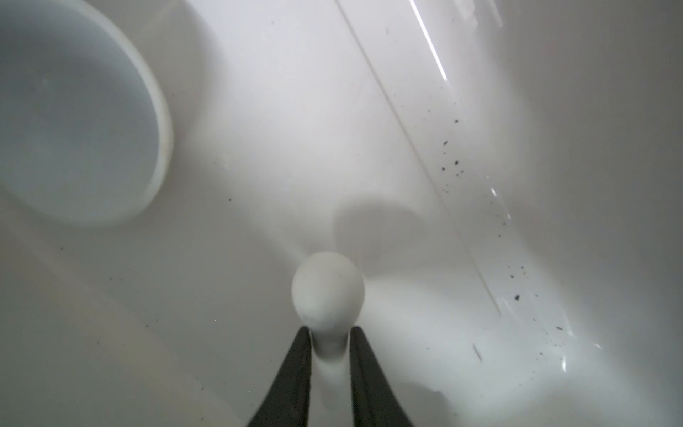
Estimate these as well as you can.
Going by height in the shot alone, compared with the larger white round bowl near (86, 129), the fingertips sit lower.
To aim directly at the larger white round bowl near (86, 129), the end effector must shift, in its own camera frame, up.
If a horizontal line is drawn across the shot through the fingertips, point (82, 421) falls below it.
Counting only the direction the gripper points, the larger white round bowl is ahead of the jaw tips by 3.9 centimetres.
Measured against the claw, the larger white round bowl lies left.
